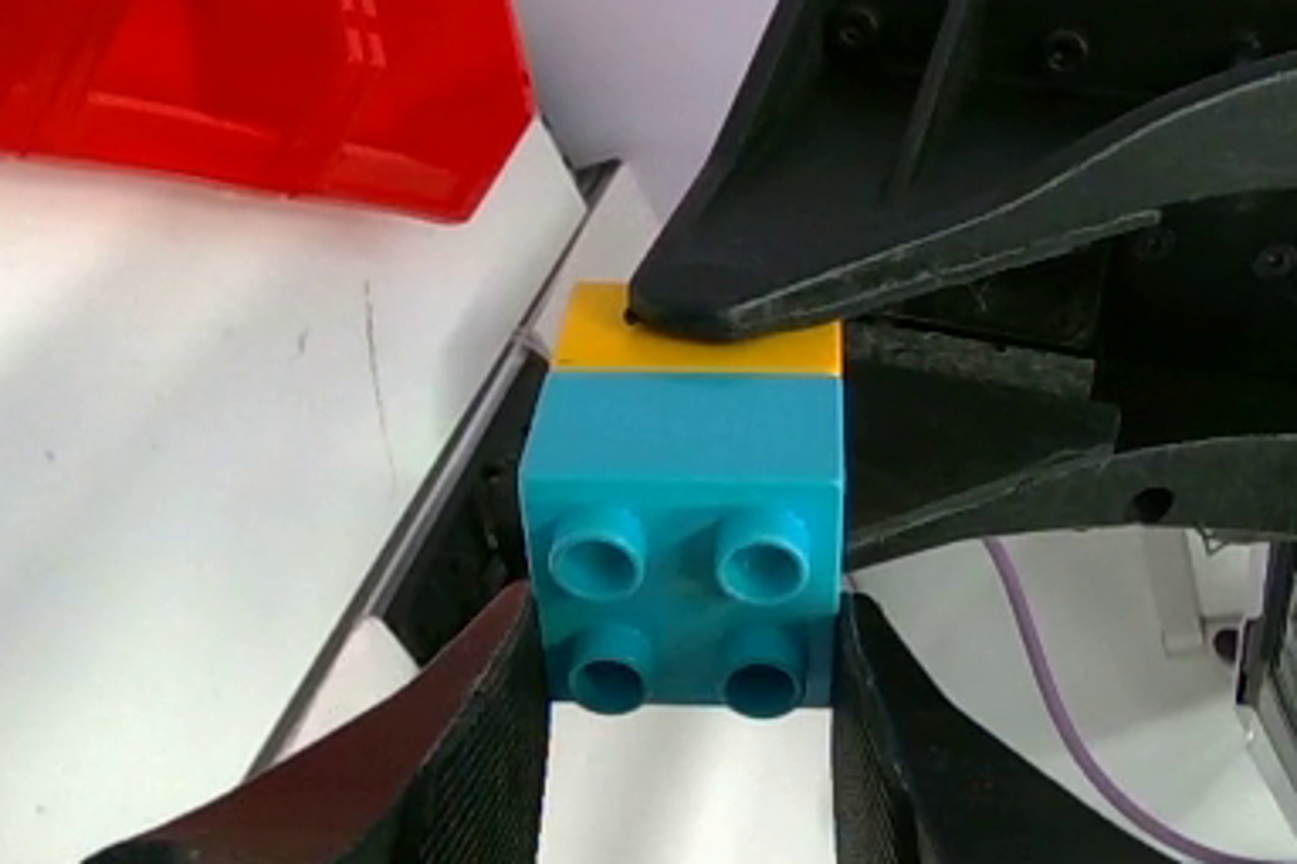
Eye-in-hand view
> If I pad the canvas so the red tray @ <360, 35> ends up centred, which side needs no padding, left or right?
Right.
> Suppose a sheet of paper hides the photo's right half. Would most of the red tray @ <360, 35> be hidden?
No.
